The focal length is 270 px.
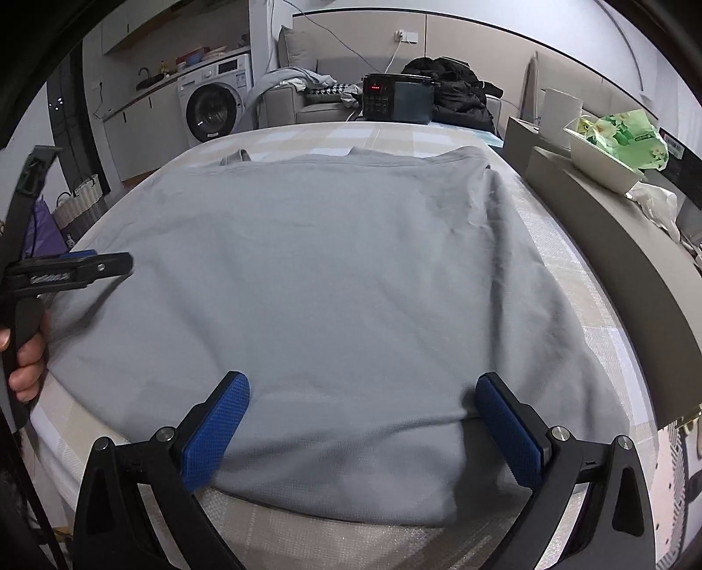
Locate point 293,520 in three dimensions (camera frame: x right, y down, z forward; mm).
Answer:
(-26, 84, 76)

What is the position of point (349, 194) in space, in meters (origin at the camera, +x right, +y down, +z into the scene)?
(-0.011, -0.101, 0.231)

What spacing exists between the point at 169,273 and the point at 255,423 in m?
0.14

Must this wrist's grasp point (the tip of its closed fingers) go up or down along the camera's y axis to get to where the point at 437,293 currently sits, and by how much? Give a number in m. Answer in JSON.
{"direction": "up", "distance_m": 0.043}

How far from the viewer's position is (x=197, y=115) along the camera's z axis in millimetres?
1496

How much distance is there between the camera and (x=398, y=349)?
12.8cm

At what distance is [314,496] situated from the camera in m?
0.08

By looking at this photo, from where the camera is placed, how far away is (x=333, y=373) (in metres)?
0.12

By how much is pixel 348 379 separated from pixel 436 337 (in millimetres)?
49

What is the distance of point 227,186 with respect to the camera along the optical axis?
0.858ft

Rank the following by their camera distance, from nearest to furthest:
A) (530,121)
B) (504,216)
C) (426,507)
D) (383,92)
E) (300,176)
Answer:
(426,507) → (504,216) → (300,176) → (383,92) → (530,121)

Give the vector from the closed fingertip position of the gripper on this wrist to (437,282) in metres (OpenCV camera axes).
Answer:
(0.044, -0.050, 0.027)

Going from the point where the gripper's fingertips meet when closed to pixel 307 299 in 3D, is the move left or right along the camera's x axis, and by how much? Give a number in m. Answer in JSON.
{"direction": "left", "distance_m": 0.032}

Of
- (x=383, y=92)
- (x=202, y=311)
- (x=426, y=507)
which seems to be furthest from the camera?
(x=383, y=92)

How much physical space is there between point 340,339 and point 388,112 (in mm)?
969

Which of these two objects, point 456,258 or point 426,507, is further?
point 456,258

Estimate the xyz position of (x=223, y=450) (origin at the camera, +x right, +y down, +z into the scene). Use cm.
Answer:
(-4.9, 5.2, 7.6)

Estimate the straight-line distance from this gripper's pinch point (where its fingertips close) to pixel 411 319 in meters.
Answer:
0.04

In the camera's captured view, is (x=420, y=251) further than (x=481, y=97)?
No

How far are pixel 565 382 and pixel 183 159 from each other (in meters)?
0.69

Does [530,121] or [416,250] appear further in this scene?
[530,121]

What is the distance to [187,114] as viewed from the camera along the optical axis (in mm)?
1450

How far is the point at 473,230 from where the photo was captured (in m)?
0.19

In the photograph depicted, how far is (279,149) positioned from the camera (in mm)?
370

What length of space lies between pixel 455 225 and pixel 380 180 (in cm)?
9.7

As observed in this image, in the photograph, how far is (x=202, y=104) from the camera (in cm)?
144.6
